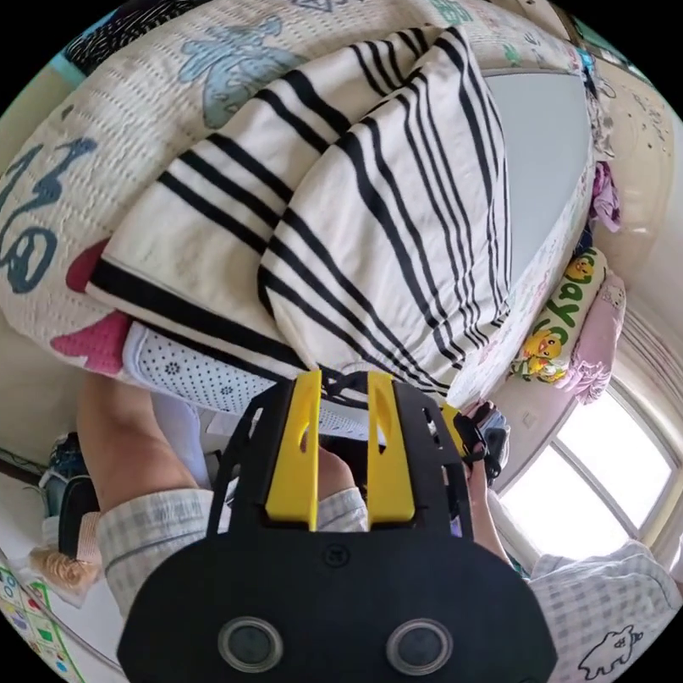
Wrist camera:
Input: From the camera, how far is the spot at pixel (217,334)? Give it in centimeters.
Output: Somewhere near 14.2 cm.
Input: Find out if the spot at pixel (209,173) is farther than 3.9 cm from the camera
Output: Yep
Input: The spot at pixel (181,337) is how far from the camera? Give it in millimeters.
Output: Estimated at 127 mm.
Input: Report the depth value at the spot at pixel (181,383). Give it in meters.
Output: That's 0.147 m.
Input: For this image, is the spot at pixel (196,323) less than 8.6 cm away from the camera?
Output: Nope
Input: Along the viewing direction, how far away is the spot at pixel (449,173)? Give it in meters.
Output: I'd say 0.178 m.
